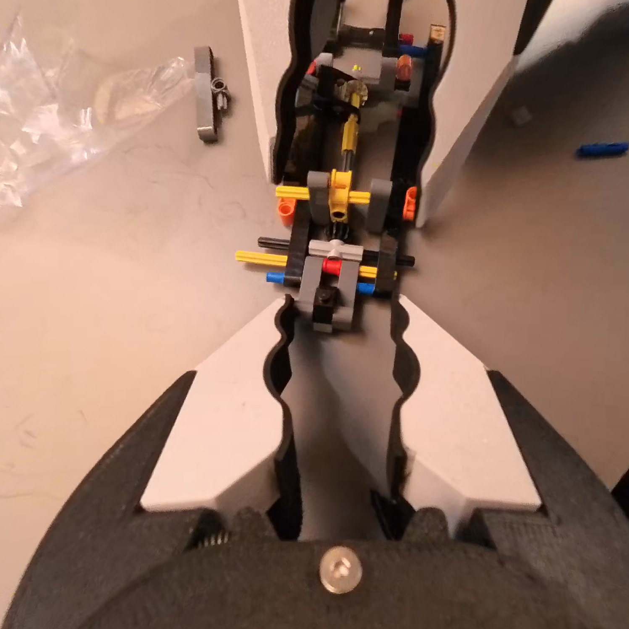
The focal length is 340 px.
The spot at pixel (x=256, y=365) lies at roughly 95 mm from the camera.
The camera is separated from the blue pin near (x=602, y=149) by 163 mm.
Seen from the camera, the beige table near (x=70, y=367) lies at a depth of 155 mm.
